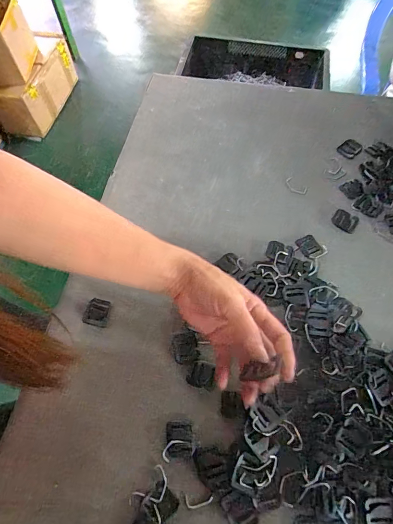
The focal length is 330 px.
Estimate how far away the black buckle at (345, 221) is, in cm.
48.7
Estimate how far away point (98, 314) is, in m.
0.428
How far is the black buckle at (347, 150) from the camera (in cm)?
54.8
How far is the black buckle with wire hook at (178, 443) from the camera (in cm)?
35.9
